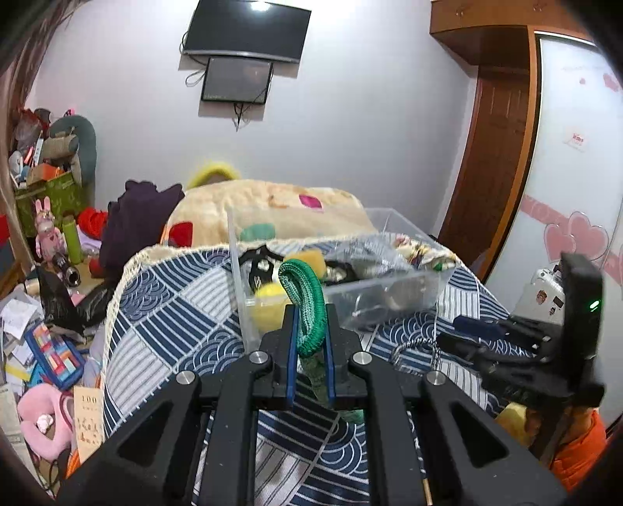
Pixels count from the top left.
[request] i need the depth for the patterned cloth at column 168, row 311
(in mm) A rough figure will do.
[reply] 232 mm
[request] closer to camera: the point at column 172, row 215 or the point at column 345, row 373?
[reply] The point at column 345, row 373
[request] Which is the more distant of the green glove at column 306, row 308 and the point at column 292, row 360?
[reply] The green glove at column 306, row 308
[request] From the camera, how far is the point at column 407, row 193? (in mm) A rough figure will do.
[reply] 2011 mm
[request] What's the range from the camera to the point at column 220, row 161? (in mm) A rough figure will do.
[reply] 1377 mm
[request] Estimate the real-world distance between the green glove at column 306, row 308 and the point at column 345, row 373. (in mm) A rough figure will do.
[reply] 45 mm
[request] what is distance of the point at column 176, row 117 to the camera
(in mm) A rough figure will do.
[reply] 1125 mm
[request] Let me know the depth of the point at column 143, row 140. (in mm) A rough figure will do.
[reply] 1105 mm
